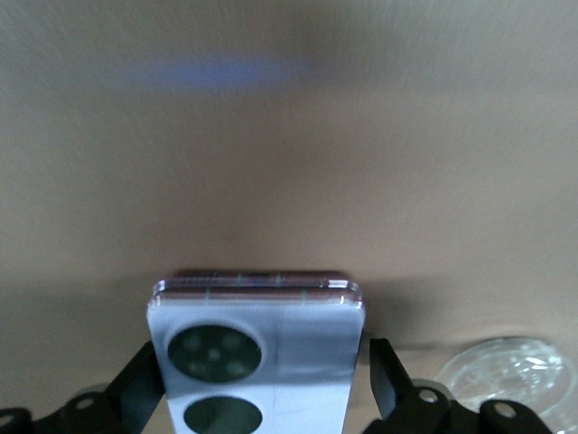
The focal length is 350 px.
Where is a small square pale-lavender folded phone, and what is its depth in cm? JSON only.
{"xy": [256, 361], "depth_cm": 12.9}
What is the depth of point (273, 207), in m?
0.108
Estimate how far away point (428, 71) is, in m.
0.090
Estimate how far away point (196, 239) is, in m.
0.112
